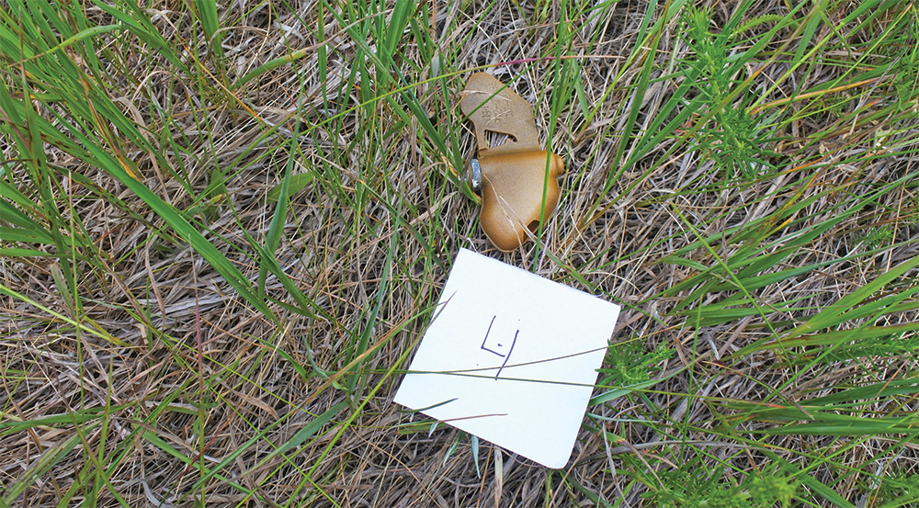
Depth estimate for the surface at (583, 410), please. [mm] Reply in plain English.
The surface at (583, 410) sits 407 mm from the camera.
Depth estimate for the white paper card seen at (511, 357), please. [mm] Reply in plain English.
The white paper card seen at (511, 357) sits 417 mm from the camera.
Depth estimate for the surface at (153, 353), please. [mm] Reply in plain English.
The surface at (153, 353) sits 419 mm from the camera.
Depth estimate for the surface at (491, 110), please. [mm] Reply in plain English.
The surface at (491, 110) sits 427 mm from the camera.
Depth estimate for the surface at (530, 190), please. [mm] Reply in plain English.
The surface at (530, 190) sits 413 mm from the camera.
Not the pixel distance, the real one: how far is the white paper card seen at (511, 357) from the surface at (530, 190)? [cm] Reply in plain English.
As the crow flies, the white paper card seen at (511, 357) to the surface at (530, 190) is 10.6 cm.
